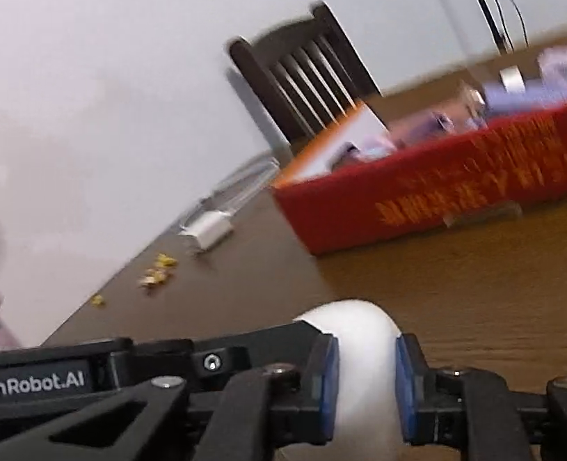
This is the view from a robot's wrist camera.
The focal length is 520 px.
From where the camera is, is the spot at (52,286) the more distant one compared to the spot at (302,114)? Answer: No
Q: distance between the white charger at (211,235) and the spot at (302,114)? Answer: 52.8 cm
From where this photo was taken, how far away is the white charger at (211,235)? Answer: 64.4 cm
